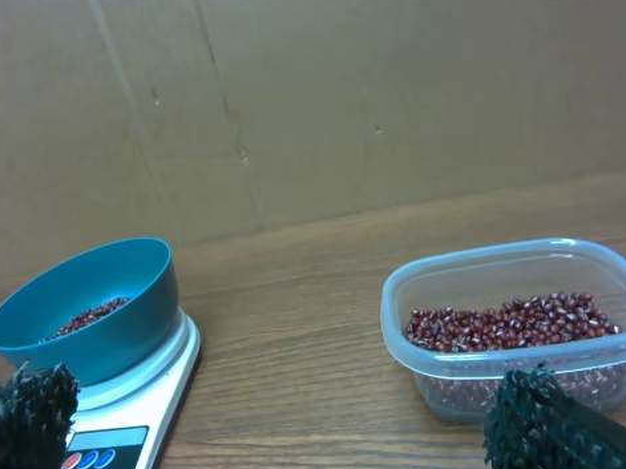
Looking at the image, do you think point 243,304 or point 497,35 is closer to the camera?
point 243,304

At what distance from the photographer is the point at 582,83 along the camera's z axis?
0.54 meters

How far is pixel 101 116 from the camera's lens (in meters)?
0.61

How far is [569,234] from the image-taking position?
46.2 cm

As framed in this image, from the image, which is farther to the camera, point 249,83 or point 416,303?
point 249,83

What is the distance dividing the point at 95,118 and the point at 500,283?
57.8 cm

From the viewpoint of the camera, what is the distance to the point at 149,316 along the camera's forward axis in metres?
0.35

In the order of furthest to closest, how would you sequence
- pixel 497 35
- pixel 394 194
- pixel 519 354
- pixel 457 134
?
1. pixel 394 194
2. pixel 457 134
3. pixel 497 35
4. pixel 519 354

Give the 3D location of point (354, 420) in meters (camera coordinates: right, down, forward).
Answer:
(0.029, 0.134, 0.312)

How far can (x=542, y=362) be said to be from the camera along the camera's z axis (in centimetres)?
23.9

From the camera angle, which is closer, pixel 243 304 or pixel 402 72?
pixel 243 304

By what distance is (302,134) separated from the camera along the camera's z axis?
59.6 cm

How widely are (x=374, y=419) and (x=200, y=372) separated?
172mm

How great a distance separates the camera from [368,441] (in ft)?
0.97

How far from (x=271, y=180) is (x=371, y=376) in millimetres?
357

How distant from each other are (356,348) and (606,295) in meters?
0.19

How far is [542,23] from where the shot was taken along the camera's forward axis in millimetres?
513

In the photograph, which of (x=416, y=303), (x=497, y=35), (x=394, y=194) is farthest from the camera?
(x=394, y=194)

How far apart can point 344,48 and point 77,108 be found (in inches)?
15.50

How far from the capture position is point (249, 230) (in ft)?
2.18

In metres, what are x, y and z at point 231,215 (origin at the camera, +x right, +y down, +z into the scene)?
(-0.125, -0.029, 0.659)

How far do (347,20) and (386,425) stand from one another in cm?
45.8

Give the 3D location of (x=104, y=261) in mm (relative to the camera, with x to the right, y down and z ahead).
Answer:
(-225, 29, 451)
